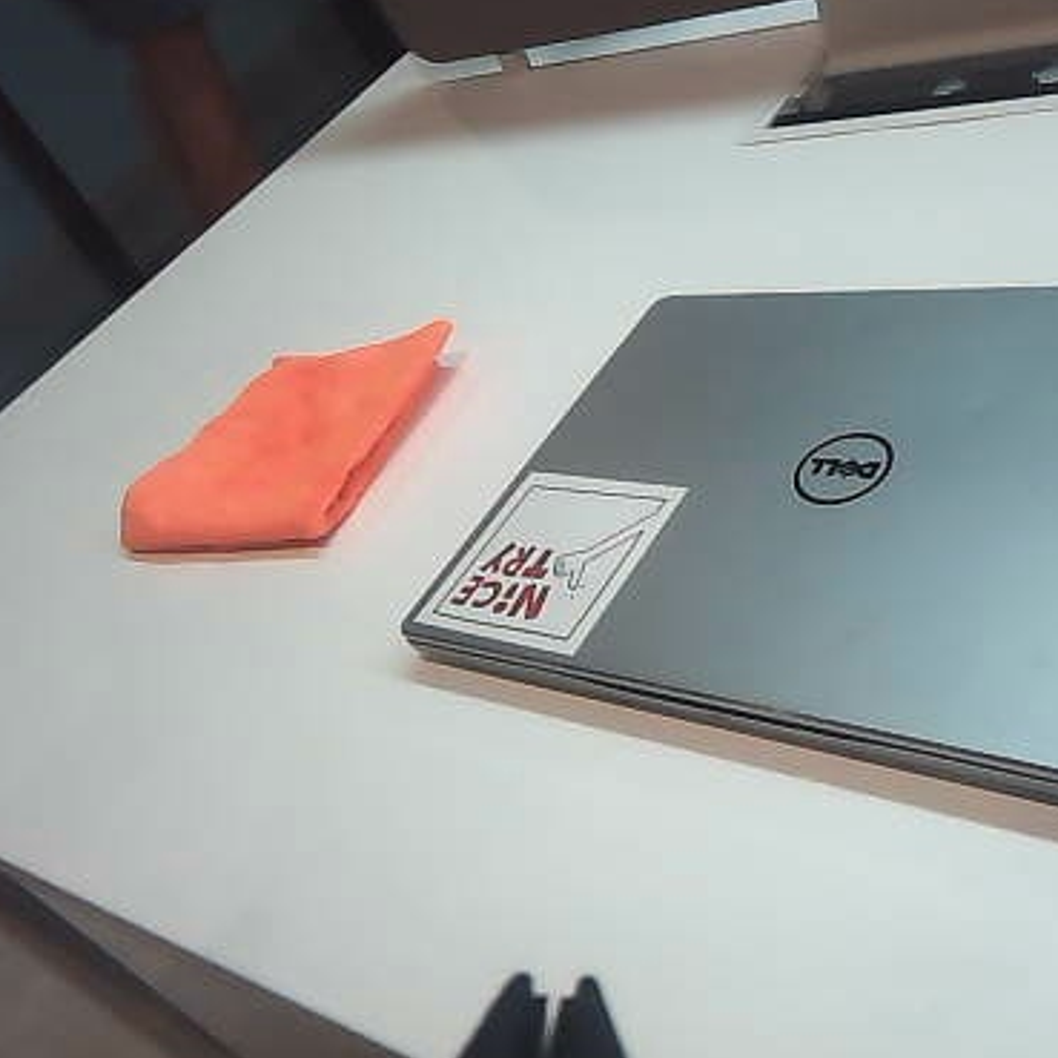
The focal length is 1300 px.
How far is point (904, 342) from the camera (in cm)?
54.9
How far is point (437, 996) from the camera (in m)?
0.421
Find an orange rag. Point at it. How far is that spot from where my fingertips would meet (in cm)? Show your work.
Where the fingertips would meet: at (557, 1034), depth ~ 9.6 cm
Orange rag: at (276, 471), depth ~ 70.3 cm
Forward = object depth - fingertip depth = 70.3 - 9.6 = 60.7 cm
Right of the fingertips ~ -20.8 cm
Down from the fingertips ~ -6.7 cm
Distance = sqrt(forward**2 + right**2 + down**2) = sqrt(60.7**2 + (-20.8)**2 + (-6.7)**2) = 64.5 cm
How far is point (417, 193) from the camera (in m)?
0.968
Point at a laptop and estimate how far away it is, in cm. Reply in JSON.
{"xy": [970, 537], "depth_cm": 45.2}
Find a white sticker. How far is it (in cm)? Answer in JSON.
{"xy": [551, 560], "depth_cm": 53.6}
